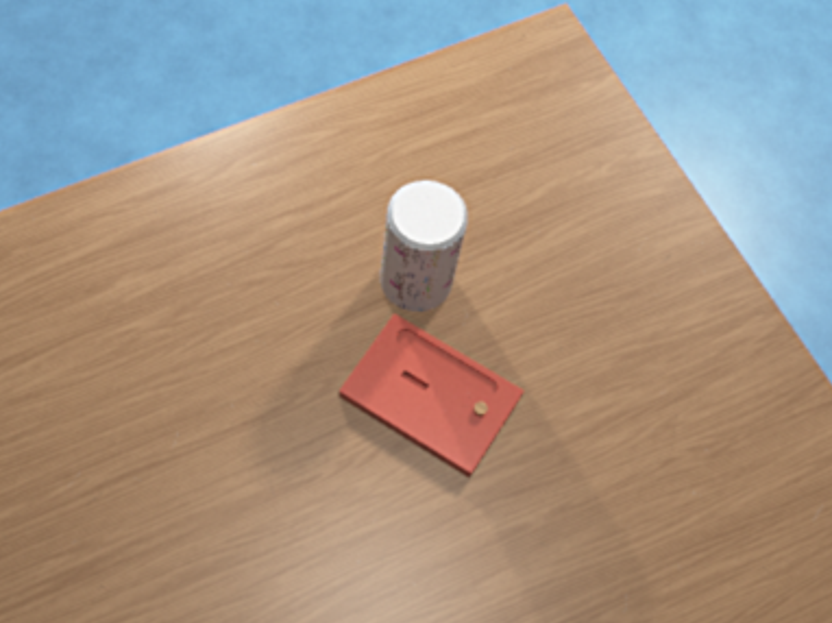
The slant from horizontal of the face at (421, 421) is 0 deg.
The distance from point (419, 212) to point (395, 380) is 15.0cm.
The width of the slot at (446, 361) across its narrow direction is 1.7cm.
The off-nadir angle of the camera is 26 deg.
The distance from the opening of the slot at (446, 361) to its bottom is 0.3cm.
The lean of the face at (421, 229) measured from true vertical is 89 deg.
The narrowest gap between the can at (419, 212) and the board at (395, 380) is 1.2cm.
